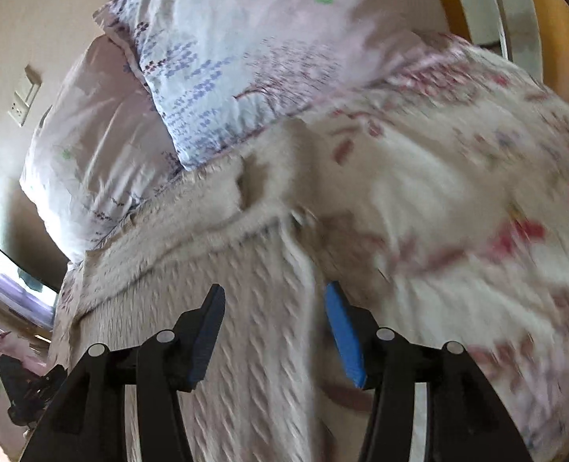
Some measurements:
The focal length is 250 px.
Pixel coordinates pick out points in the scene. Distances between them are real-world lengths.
### What's the spatial distance between the spot at x=323, y=40 and the spot at x=417, y=55?
0.134 metres

### camera to the spot at x=470, y=110 distance pls
0.166 metres

### how far is it the spot at x=90, y=159 to the spot at x=330, y=409
0.500 metres

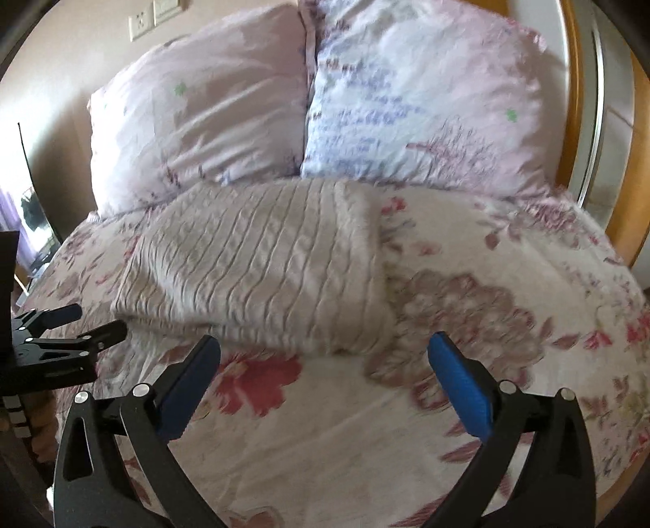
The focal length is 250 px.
### What's the spatial distance between the spot at x=282, y=213 and the spot at x=440, y=197?
0.226 metres

### camera to the spot at x=440, y=197 distance pls
0.315 metres

### how far is it the spot at x=187, y=165 to the spot at x=260, y=449
0.403 metres

